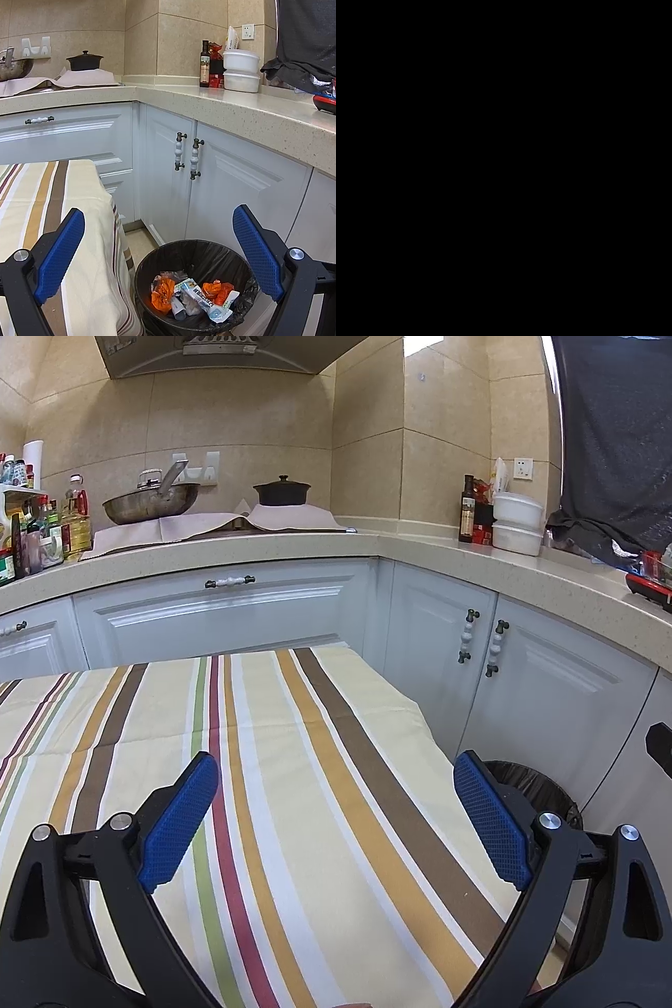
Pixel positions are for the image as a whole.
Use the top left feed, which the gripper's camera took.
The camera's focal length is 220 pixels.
Can you tell if the spot at pixel (76, 47) is more than 60 inches away from the camera? Answer: no
distance camera the black-lined round bin located at (155, 260)
Tell me briefly. Answer: Maybe 20.1 inches.
Which of the two, the spot at pixel (166, 327) or the spot at pixel (98, 269), is further from the camera? Tell me briefly. Answer: Looks like the spot at pixel (166, 327).
For my depth test, please say which of the spot at pixel (40, 262) and the spot at pixel (262, 18) is the farther object. Answer in a sentence. Answer: The spot at pixel (262, 18) is farther.
Checking: how far is the spot at pixel (89, 2) from my camera right now? Tell me briefly. Answer: About 39.6 inches from the camera.
Give me the depth of the spot at pixel (180, 86). Answer in a sentence. Answer: Its depth is about 38.1 inches.
